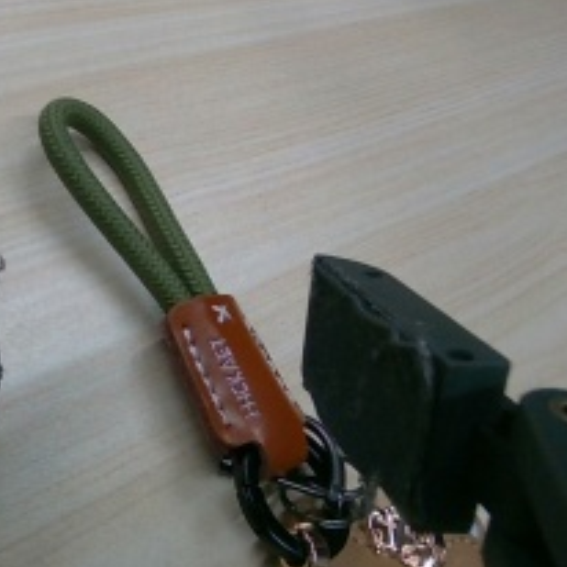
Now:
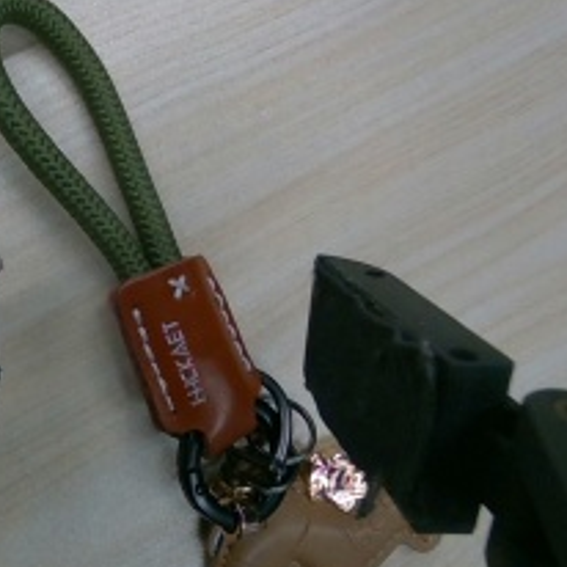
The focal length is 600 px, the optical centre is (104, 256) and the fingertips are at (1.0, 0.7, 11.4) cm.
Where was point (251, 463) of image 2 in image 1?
[308, 494]
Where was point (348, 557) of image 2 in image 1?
out of view
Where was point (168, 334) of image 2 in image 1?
[216, 350]
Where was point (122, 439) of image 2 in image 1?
[173, 478]
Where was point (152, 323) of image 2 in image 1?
[201, 340]
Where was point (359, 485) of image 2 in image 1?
[431, 549]
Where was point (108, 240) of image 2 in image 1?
[153, 278]
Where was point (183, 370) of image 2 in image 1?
[233, 384]
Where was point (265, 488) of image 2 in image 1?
[327, 521]
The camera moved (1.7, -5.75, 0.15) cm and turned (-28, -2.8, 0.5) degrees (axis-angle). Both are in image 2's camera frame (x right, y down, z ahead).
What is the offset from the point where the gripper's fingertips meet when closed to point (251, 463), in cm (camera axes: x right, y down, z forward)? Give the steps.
In image 1: (308, 494)
Lens distortion: small
Corrected for the turn = (308, 494) rotated by (28, 2.8, -0.5) degrees = (328, 189)
Shift in y = 189 - 463 = -274 px
Pixels from centre = 189 - 256 = -67 px
Depth = (focal length × move down - pixels from centre × move ahead) / shift = (600 × (-5.75) - (-67) × 0.15) / (-274) = (-3450 - (-10.05)) / (-274) = -3439.95 / (-274) = 12.6 cm
Right of the camera = (x - centre x) × depth / focal length = (251 - 104) × 12.6 / 600 = 3.1 cm
Down from the camera = (y - centre y) × depth / focal length = (463 - 256) × 12.6 / 600 = 4.3 cm
From the fingertips = (right, down, depth) - fingertips = (3.1, 4.3, 12.6) - (1.0, 0.7, 11.4) = (2.1, 3.6, 1.2) cm
Between the fingers? no
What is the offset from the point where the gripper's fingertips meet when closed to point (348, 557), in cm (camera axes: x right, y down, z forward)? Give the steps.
In image 1: out of view, so can't triangulate
Depth ≈ 13.3 cm
Right of the camera = (x - centre x) × depth / focal length = (348 - 104) × 13.3 / 600 = 5.4 cm
Down from the camera = (y - centre y) × depth / focal length = (557 - 256) × 13.3 / 600 = 6.7 cm
From the fingertips = (right, down, depth) - fingertips = (5.4, 6.7, 13.3) - (1.0, 0.7, 11.4) = (4.4, 6.0, 1.9) cm
Between the fingers? no
